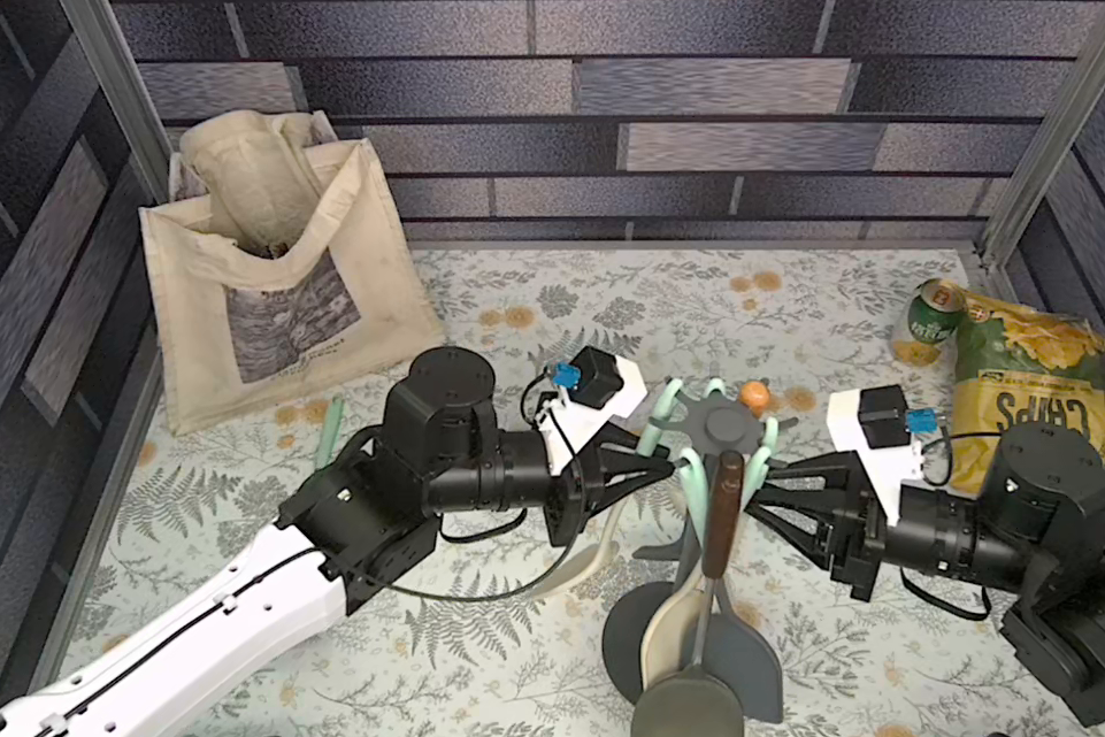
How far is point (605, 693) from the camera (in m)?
0.839
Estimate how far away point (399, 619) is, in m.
0.890
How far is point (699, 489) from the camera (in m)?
0.558
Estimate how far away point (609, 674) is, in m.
0.849
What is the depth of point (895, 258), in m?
1.226
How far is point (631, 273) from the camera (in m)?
1.208
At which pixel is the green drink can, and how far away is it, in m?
(938, 304), 1.022 m
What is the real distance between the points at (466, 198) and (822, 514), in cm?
78.1
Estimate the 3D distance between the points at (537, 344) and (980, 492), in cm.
66.6
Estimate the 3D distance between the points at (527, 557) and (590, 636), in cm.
11.1
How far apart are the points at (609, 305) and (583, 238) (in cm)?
15.5
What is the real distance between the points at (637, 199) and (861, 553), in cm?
75.3
